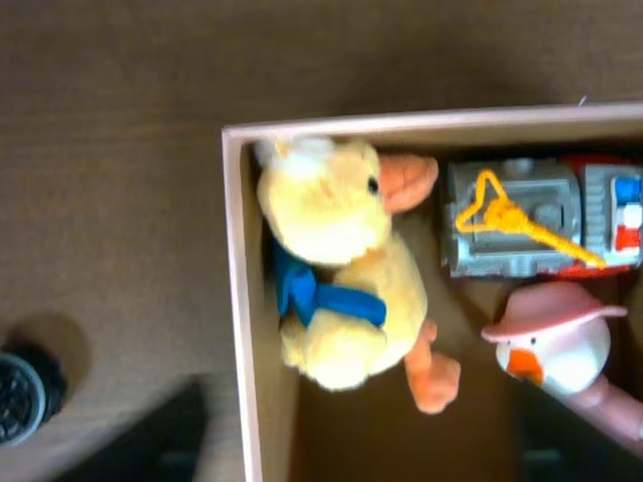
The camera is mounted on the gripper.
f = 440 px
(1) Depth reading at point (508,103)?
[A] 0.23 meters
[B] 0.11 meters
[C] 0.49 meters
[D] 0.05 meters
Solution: [A]
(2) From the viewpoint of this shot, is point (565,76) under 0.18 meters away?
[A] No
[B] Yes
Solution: [A]
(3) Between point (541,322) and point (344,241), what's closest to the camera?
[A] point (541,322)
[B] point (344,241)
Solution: [B]
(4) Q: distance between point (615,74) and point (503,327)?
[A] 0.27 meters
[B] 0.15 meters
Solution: [B]
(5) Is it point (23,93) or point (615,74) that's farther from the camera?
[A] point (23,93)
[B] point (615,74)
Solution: [A]
